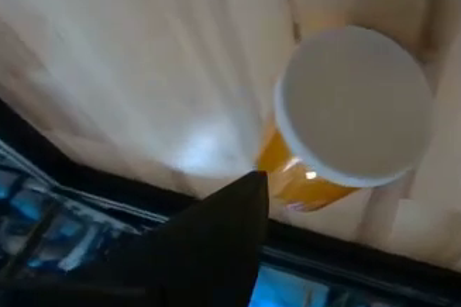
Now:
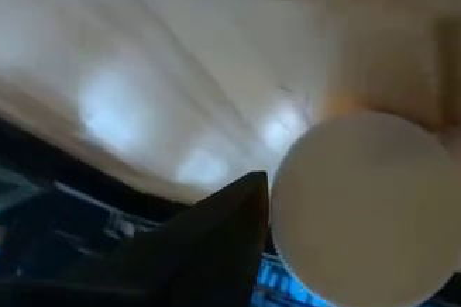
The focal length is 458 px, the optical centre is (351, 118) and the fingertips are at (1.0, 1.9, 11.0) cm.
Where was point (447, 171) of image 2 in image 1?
[421, 96]
